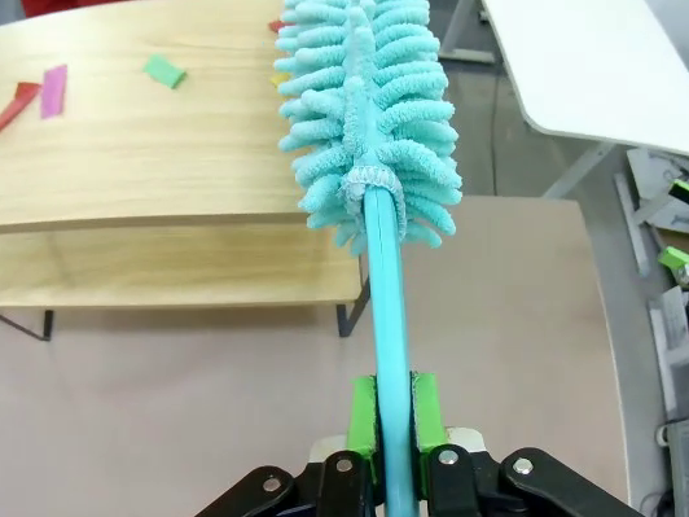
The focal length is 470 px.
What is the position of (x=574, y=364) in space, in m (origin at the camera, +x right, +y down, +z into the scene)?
(0.326, 0.151, 0.603)

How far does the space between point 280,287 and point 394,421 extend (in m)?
0.318

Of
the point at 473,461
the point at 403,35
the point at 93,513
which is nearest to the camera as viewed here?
the point at 473,461

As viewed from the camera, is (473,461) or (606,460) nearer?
(473,461)

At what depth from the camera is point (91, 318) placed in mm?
551

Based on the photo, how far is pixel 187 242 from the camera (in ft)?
1.429

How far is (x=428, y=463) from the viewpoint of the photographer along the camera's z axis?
101mm

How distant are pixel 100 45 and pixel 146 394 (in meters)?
0.403

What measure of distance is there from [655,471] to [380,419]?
6.349ft

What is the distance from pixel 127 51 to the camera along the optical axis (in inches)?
11.48

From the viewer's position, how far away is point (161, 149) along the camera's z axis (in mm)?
264

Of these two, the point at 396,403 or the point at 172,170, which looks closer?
the point at 396,403

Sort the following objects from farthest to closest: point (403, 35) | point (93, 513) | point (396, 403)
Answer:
point (93, 513)
point (403, 35)
point (396, 403)

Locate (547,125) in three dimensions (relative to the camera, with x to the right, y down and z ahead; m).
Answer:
(0.357, -0.239, 0.760)

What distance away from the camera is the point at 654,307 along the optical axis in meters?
1.670

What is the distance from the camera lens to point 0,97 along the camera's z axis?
268 millimetres

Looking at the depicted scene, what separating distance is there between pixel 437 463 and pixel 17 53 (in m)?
0.399

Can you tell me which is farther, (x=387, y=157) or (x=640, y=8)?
(x=640, y=8)

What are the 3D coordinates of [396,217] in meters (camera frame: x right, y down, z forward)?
(0.016, -0.012, 0.140)

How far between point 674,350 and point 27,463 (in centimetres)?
203.6

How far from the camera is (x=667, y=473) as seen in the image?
141.5 centimetres

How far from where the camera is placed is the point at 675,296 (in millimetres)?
1602

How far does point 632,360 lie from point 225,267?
5.724ft
